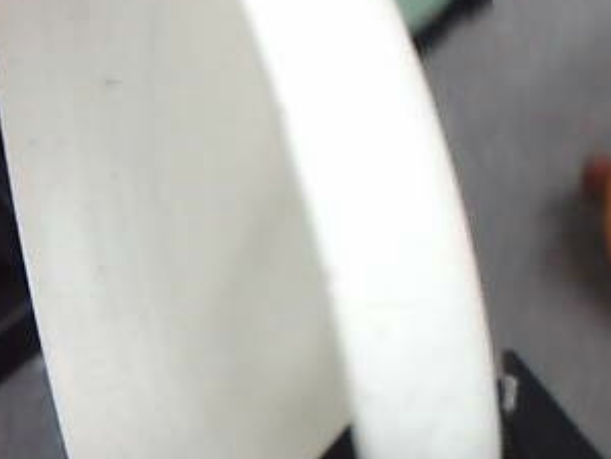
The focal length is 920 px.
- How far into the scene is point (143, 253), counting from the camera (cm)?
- about 23.5 centimetres
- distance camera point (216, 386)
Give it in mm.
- about 213 millimetres
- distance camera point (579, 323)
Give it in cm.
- about 34.8 centimetres
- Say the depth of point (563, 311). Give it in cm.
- about 35.2 centimetres
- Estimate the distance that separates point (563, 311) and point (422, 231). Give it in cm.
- about 28.9 centimetres
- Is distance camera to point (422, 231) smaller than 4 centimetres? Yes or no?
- no
